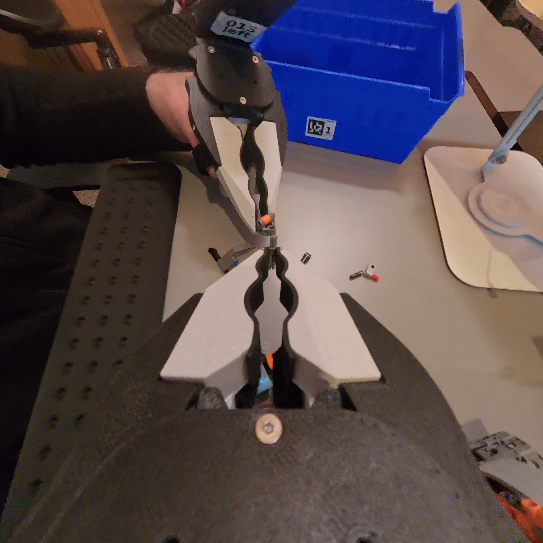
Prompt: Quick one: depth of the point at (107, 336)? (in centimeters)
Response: The camera is 22.4 cm from the point at (107, 336).

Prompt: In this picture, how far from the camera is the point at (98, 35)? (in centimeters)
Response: Its depth is about 36.6 cm.

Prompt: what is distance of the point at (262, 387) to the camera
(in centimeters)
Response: 21.3 cm.

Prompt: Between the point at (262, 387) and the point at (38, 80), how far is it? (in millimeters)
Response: It's about 414 mm.

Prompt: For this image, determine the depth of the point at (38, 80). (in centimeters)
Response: 25.6 cm from the camera.

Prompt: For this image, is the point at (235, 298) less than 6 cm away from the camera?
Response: no

